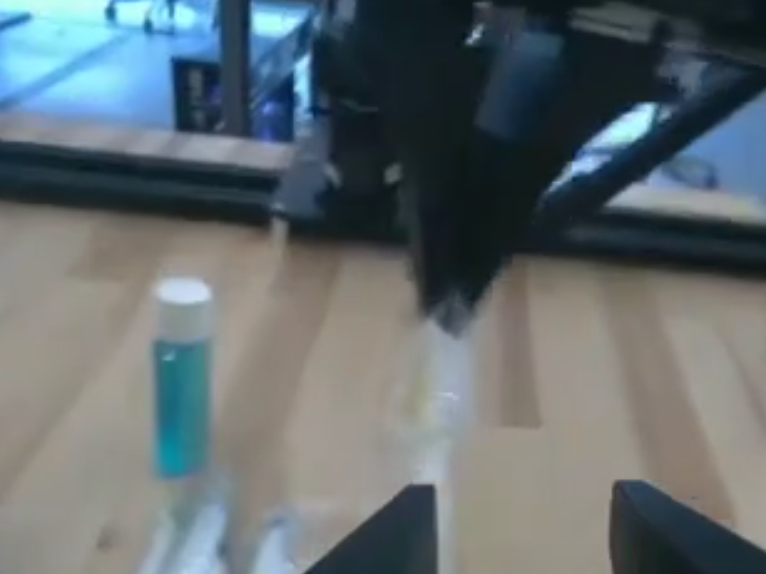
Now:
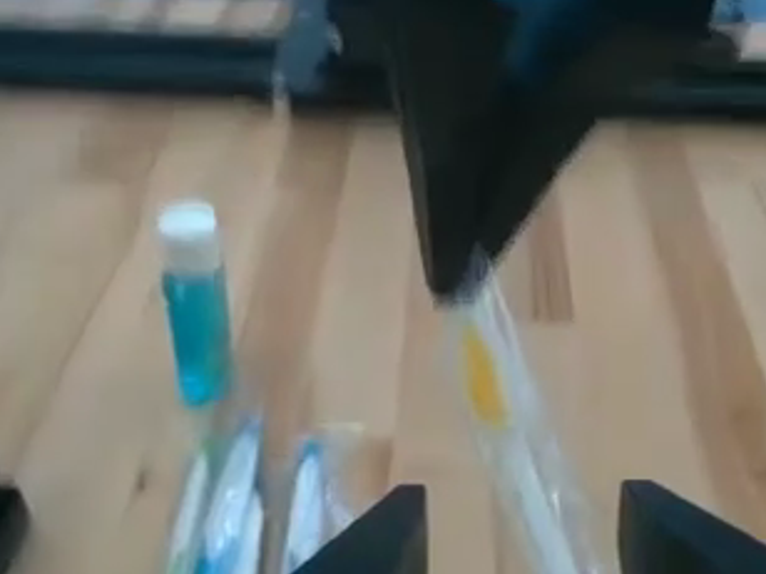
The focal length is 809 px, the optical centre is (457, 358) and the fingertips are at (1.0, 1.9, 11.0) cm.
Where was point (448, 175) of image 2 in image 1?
[437, 202]
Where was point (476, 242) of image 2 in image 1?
[456, 286]
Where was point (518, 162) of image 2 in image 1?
[497, 214]
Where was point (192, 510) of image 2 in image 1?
[153, 570]
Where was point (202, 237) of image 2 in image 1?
[197, 305]
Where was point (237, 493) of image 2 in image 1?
[200, 557]
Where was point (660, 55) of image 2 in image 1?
[610, 92]
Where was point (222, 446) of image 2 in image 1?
[190, 514]
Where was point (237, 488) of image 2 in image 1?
[200, 552]
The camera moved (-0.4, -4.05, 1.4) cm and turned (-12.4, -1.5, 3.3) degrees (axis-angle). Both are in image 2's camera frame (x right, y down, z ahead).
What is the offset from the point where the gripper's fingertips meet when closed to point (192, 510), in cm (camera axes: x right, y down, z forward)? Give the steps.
Same point in image 1: (153, 570)
Lens distortion: small
Corrected for the turn = (153, 570) rotated by (12.4, 1.5, -3.3) degrees = (194, 405)
Parallax in y = 405 − 510 = -105 px
Pixels from centre = 405 − 358 = 47 px
Depth = (focal length × move down − pixels from centre × move ahead) / parallax = (809 × (-4.05) − 47 × 1.4) / (-105) = (-3276.45 − 65.8) / (-105) = -3342.25 / (-105) = 31.8 cm
Right of the camera = (x − centre x) × depth / focal length = (192 − 457) × 31.8 / 809 = -10.4 cm
Down from the camera = (y − centre y) × depth / focal length = (510 − 358) × 31.8 / 809 = 6.0 cm
From the fingertips = (right, down, depth) − fingertips = (-10.4, 6.0, 31.8) − (1.0, 1.9, 11.0) = (-11.4, 4.1, 20.8) cm
Is that point where the fingertips would close? no
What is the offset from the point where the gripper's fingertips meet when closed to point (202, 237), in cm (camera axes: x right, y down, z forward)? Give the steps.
Same point in image 1: (197, 305)
Lens distortion: small
Corrected for the turn = (197, 305) rotated by (12.4, 1.5, -3.3) degrees = (203, 140)
Parallax in y = 140 − 237 = -97 px
Pixels from centre = 140 − 358 = -218 px
Depth = (focal length × move down − pixels from centre × move ahead) / parallax = (809 × (-4.05) − (-218) × 1.4) / (-97) = (-3276.45 − (-305.2)) / (-97) = -2971.25 / (-97) = 30.6 cm
Right of the camera = (x − centre x) × depth / focal length = (202 − 457) × 30.6 / 809 = -9.6 cm
Down from the camera = (y − centre y) × depth / focal length = (237 − 358) × 30.6 / 809 = -4.6 cm
From the fingertips = (right, down, depth) − fingertips = (-9.6, -4.6, 30.6) − (1.0, 1.9, 11.0) = (-10.6, -6.5, 19.6) cm
Is that point where the fingertips would close? no
